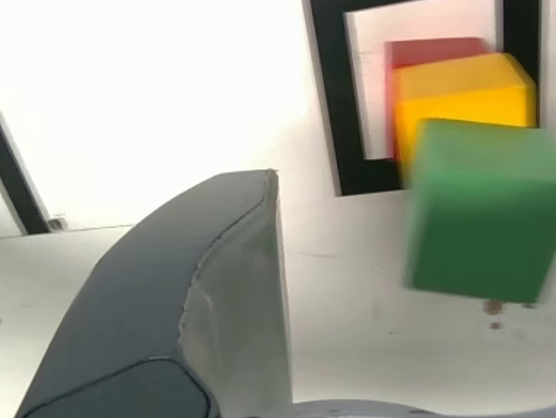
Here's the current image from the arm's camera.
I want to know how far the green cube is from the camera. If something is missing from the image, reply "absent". 15.1 cm
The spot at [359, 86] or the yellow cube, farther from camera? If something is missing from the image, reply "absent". The spot at [359, 86]
